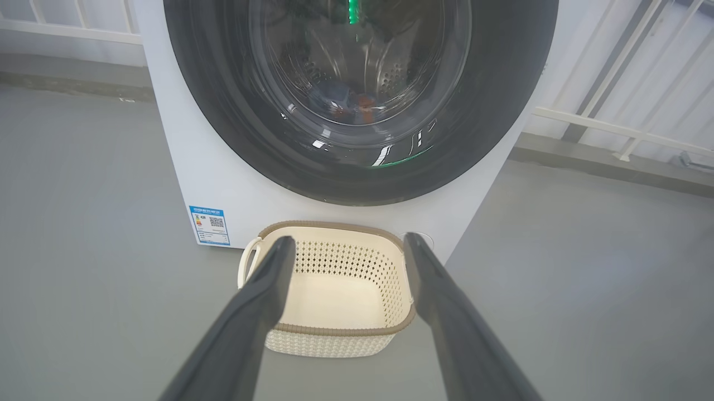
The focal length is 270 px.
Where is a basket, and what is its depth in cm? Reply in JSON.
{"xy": [348, 311], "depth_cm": 53.5}
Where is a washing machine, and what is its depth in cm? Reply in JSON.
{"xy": [346, 104], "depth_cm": 41.6}
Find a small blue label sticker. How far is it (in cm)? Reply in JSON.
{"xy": [209, 219], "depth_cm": 52.7}
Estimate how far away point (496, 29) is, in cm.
32.2
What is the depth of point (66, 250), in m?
0.514
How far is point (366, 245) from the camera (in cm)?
55.4
